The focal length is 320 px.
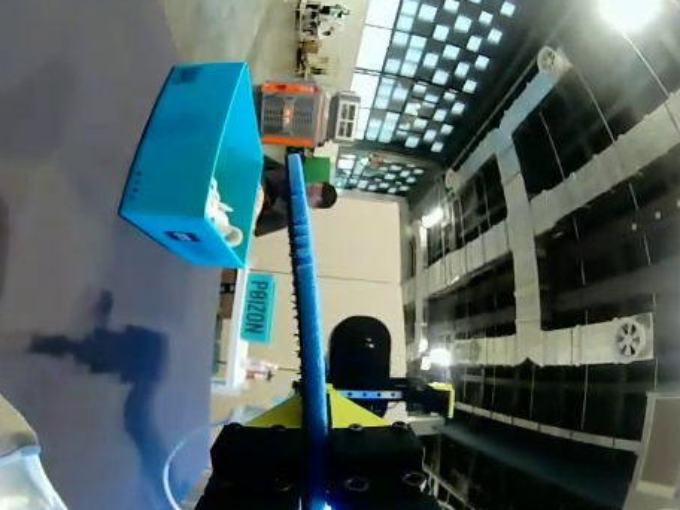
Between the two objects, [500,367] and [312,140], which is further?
[500,367]

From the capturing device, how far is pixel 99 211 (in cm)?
31.9

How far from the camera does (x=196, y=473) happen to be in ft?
2.32

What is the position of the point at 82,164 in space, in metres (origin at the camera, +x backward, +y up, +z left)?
(-0.269, 0.113, 0.299)

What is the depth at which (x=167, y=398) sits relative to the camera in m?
0.57

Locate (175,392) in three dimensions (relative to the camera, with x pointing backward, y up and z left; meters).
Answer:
(-0.610, -0.319, 0.381)

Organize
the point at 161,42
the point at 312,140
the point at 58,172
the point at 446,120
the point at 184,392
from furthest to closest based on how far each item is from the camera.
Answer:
the point at 446,120 > the point at 312,140 > the point at 184,392 > the point at 161,42 > the point at 58,172

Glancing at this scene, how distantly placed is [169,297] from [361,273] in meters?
2.12

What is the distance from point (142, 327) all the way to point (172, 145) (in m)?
0.31

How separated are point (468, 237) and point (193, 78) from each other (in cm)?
748.7

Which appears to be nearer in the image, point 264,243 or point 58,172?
point 58,172

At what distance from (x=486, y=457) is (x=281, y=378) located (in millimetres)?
5061

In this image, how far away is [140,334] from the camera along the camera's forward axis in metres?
0.46

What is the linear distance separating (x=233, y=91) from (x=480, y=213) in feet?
24.13

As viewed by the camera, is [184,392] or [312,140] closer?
[184,392]

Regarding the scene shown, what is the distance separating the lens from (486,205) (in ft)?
22.11

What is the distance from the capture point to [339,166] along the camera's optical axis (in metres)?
8.40

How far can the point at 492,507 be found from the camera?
4046mm

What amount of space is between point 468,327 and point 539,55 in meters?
6.43

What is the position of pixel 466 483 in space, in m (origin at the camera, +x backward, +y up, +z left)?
(-5.009, -4.787, -2.790)

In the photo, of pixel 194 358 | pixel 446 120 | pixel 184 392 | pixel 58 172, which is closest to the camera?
pixel 58 172

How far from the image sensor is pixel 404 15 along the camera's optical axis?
5.31 meters

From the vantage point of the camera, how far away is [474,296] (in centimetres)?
667.5
